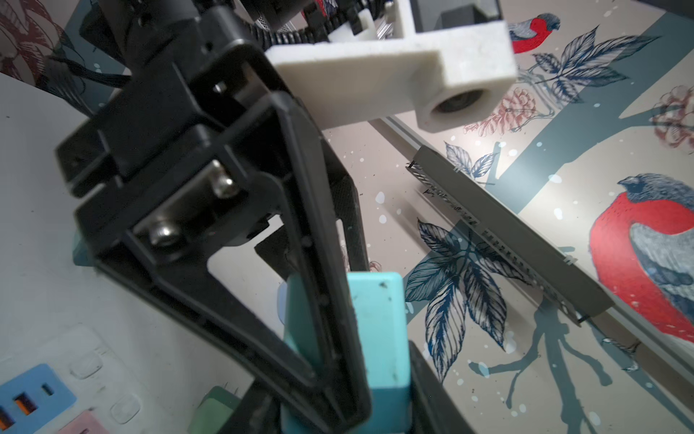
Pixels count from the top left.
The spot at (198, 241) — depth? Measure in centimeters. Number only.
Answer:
6.9
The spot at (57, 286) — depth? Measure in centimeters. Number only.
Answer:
22.6
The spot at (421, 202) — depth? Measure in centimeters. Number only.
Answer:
67.6
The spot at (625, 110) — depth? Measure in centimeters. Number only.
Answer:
52.8
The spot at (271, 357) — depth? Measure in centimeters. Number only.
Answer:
6.7
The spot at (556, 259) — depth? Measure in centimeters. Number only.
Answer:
39.5
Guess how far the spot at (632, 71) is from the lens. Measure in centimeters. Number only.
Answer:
53.5
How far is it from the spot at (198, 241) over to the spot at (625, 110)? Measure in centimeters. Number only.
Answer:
82.5
